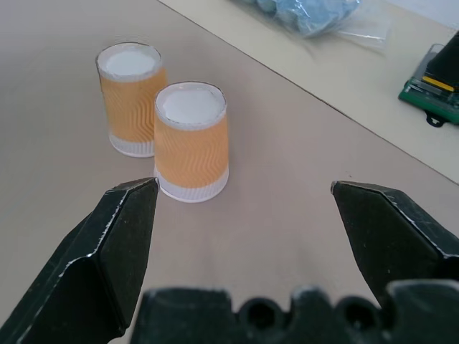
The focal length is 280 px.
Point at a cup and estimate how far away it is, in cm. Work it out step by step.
Pixel: (131, 69)
Edge pixels: (127, 42), (146, 157)
Apparent span = √((146 − 127)² + (157 − 42)²) = 117 px
Real span ≈ 10.7 cm
Depth = focal length × real span ÷ apparent span = 280 × 10.7 ÷ 117 = 25.6 cm
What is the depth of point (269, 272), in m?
0.23
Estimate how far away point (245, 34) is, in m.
0.48
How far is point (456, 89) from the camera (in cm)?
36.8
